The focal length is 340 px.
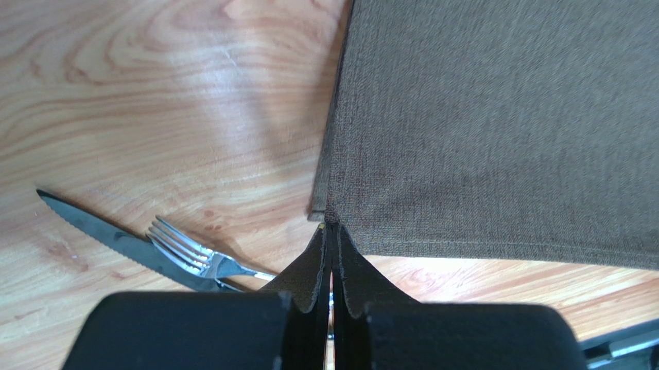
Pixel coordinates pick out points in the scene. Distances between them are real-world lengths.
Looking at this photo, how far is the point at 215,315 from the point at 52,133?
18.7cm

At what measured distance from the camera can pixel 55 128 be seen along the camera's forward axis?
161 mm

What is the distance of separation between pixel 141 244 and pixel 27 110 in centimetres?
8.8

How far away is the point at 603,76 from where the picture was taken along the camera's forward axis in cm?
18.5

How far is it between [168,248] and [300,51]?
0.458ft

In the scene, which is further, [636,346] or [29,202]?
[636,346]

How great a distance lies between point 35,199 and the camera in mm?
179

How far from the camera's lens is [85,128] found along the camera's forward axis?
0.163m

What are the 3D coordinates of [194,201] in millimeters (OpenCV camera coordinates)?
(-81, 8, 193)

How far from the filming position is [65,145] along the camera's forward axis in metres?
0.166

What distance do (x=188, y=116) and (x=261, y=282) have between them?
12.4 centimetres

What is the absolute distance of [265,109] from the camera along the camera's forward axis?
0.171m

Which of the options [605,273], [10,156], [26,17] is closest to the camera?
[26,17]

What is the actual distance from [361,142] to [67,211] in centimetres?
16.6

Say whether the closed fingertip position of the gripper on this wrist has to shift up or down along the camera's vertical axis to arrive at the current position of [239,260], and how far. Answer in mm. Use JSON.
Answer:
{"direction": "down", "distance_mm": 29}

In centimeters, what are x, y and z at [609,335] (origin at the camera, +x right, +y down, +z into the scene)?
(28.5, 15.2, 34.3)

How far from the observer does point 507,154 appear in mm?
193

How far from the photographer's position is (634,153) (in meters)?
0.202

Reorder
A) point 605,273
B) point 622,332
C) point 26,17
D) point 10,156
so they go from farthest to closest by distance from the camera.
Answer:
1. point 622,332
2. point 605,273
3. point 10,156
4. point 26,17

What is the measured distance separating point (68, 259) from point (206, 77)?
147mm

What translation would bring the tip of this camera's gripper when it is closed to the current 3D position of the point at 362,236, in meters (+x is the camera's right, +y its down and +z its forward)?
(0.016, 0.007, 0.031)

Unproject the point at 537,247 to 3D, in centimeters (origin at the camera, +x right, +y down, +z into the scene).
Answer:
(12.1, 3.5, 19.7)

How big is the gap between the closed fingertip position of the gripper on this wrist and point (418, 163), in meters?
0.067

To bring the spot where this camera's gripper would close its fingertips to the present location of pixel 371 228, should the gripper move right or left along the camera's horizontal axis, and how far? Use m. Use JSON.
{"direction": "right", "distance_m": 0.021}

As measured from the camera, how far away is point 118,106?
0.160 metres

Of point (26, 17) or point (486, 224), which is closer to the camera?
point (26, 17)
